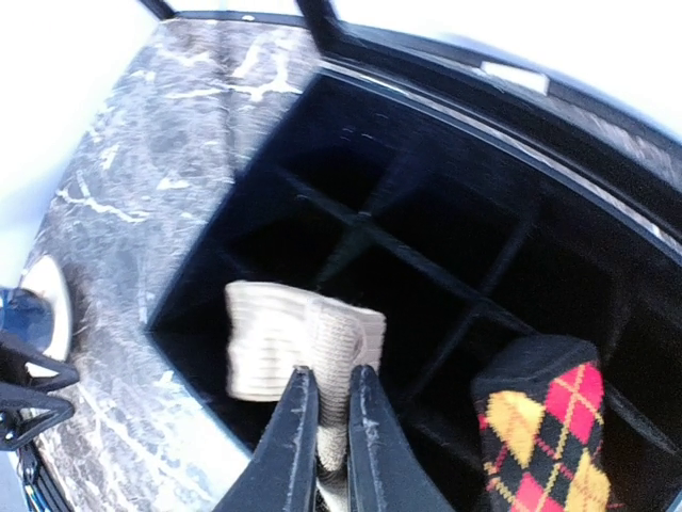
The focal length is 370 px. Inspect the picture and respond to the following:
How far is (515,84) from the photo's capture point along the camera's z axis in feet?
0.860

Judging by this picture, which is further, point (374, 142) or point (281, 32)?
point (281, 32)

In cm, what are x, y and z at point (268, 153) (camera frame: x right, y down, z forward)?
(-4.3, -7.2, 24.4)

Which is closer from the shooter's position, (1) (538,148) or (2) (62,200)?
(1) (538,148)

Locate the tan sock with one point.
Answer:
(272, 341)

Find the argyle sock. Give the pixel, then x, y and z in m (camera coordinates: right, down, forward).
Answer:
[544, 427], at (0.115, 0.092, 0.159)

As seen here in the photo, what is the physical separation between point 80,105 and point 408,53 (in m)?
0.587

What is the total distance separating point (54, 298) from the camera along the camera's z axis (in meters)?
0.402

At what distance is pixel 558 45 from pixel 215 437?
1.455ft

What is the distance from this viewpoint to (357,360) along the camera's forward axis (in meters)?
0.078

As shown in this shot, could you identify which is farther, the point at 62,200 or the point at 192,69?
the point at 62,200

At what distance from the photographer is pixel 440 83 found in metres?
0.193

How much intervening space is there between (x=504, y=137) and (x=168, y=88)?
1.429 feet

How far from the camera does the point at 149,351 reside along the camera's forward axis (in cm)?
33.6

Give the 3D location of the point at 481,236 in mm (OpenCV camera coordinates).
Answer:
(94, -13, 214)

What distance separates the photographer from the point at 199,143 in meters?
0.373

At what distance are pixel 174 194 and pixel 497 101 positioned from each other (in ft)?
1.075

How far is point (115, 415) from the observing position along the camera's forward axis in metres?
0.338

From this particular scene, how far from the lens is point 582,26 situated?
0.617 feet
